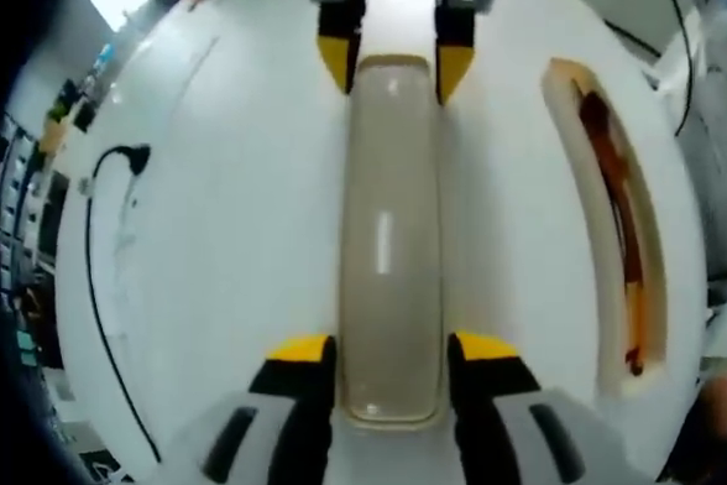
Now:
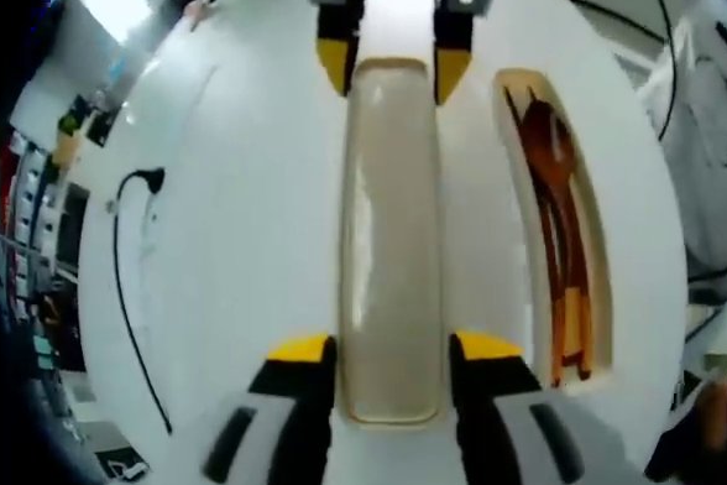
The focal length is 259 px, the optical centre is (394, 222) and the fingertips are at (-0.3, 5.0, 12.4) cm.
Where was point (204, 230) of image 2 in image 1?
[195, 225]
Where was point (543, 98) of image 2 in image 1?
[589, 92]
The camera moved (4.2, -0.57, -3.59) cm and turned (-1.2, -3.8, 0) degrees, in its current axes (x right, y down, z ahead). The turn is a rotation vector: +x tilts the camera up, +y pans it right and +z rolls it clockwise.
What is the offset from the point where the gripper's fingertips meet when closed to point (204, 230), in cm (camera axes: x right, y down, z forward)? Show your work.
Match in image 1: (195, 225)
Lens distortion: too large to triangulate
Estimated depth: about 19.8 cm
Right of the camera: about -18.1 cm
Down from the camera: about 0.8 cm
From the fingertips = (right, down, depth) - fingertips = (-18.1, 0.8, 19.8) - (-0.3, 5.0, 12.4) = (-17.8, -4.2, 7.4) cm
Is that point where the fingertips would close? no
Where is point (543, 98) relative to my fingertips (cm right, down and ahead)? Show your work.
Match in image 1: (589, 92)
Lens distortion: too large to triangulate
Estimated depth: about 17.0 cm
Right of the camera: about 12.3 cm
Down from the camera: about -10.3 cm
From the fingertips = (right, down, depth) - fingertips = (12.3, -10.3, 17.0) - (-0.3, 5.0, 12.4) = (12.6, -15.3, 4.6) cm
Is that point where the fingertips would close? no
